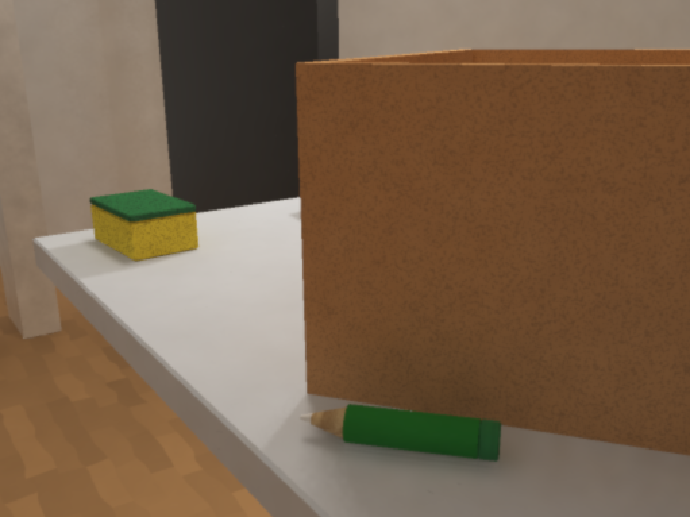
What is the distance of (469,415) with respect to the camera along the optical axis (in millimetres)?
347

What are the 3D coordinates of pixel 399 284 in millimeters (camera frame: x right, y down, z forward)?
(26, 12, 340)

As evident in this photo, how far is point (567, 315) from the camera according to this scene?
315 millimetres

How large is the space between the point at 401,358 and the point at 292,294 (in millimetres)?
186

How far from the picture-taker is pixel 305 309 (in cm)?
36.2

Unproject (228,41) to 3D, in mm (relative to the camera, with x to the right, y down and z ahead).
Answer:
(-288, -540, 1765)

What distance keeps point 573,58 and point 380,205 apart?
1.304 ft

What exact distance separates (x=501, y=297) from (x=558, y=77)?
0.329 ft

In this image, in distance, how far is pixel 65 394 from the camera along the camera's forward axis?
174.5 centimetres

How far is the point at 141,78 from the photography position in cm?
266.0

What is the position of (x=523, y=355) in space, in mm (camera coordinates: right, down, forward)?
(84, 46, 328)

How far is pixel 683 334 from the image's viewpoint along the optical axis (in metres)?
0.30

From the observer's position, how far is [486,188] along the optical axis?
0.31 metres

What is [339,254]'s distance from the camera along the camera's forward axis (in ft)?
1.14

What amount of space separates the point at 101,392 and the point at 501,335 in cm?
160.5

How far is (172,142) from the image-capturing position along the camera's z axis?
220.3 cm

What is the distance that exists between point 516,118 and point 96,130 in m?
2.62
